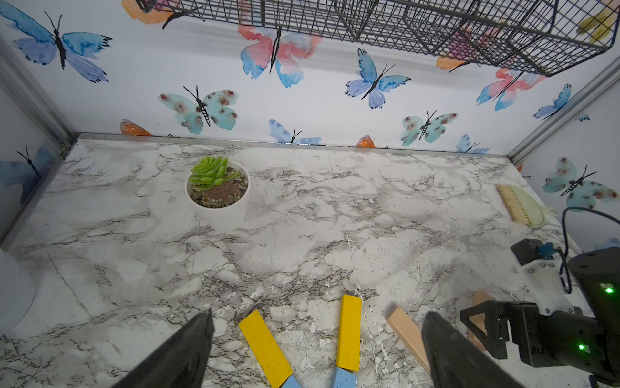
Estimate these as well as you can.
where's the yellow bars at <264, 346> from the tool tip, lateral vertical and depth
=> Left 6.5 cm, down 21.0 cm, forward 11.3 cm
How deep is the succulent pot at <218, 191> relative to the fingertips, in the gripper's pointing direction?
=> Approx. 23.1 cm
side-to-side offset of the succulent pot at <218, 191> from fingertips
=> Left 14.1 cm
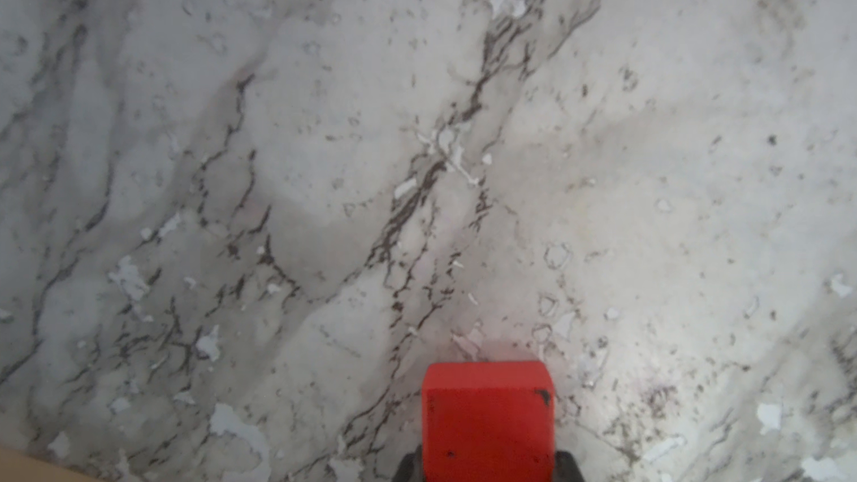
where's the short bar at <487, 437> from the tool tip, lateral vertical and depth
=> Right 0.2 cm, up 1.9 cm, back 0.7 cm
